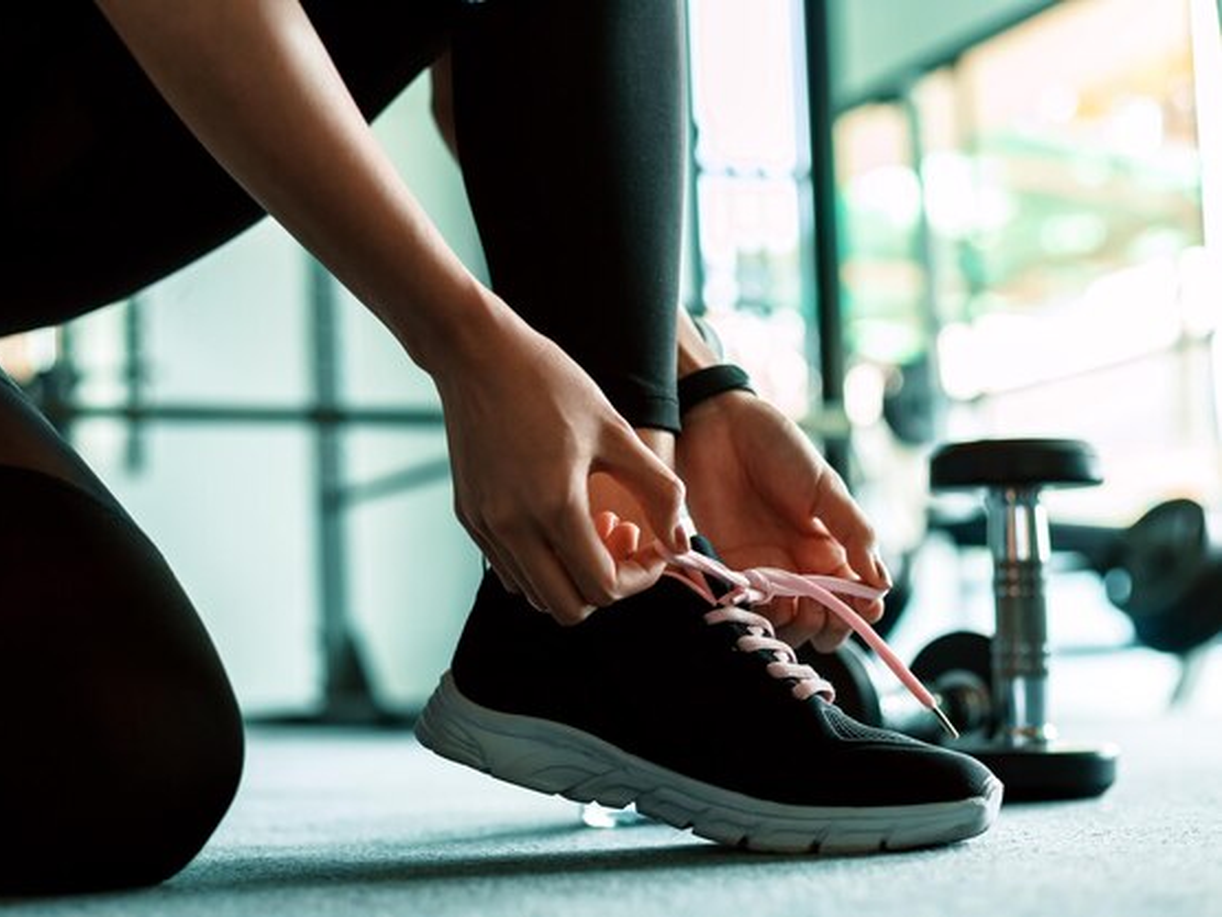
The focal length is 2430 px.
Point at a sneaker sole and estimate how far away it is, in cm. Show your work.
Location: (680, 794)
Edge pixels: (416, 733), (983, 830)
Size in pixels = sqrt((983 - 416)^2 + (830 - 733)^2) = 575 px
Physical size ≈ 25.5 cm
Distance = focal length * physical size / size in pixels = 2430 * 25.5 / 575 = 107.8 cm
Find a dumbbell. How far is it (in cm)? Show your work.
Location: (1023, 612)
Edge pixels: (1005, 440), (1040, 797)
Size in pixels = sqrt((1040 - 1005)^2 + (797 - 440)^2) = 359 px
Physical size ≈ 21.8 cm
Distance = focal length * physical size / size in pixels = 2430 * 21.8 / 359 = 147.6 cm
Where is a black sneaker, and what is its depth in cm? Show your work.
Location: (689, 731)
Edge pixels: (456, 665), (992, 814)
Size in pixels = sqrt((992 - 456)^2 + (814 - 665)^2) = 556 px
Physical size ≈ 24.6 cm
Distance = focal length * physical size / size in pixels = 2430 * 24.6 / 556 = 107.5 cm
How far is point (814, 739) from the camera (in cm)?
105.8
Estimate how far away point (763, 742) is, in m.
1.06
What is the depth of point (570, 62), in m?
1.09
